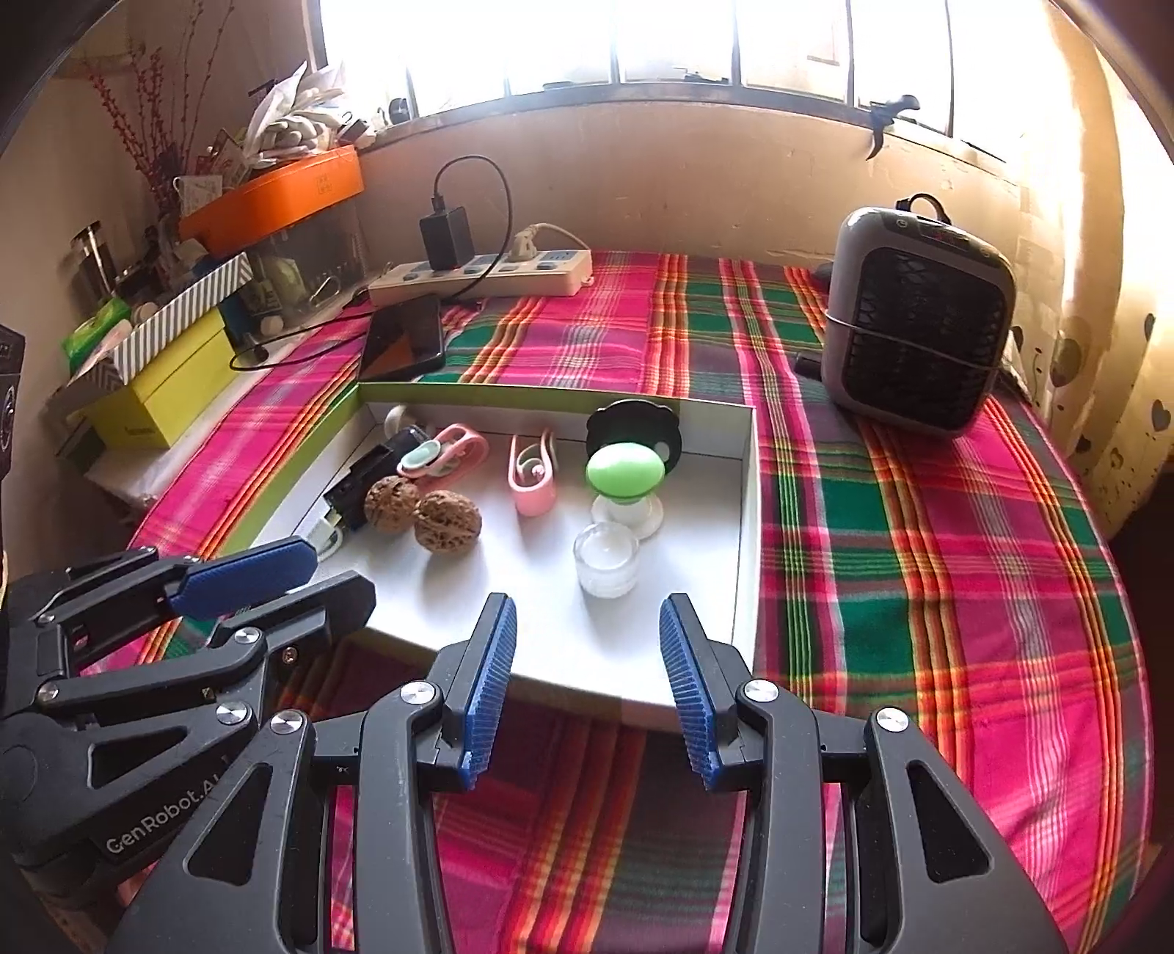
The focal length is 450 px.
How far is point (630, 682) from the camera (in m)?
0.158
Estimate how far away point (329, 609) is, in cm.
11.4
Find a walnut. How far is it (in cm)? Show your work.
Pixel: (446, 518)
Edges: (414, 520), (481, 523)
Span in the image = sqrt((481 - 414)**2 + (523 - 520)**2) = 67 px
Real span ~ 3.0 cm
Distance from the camera = focal length * real span / span in the image = 450 * 3.0 / 67 = 20.1 cm
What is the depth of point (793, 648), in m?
0.159
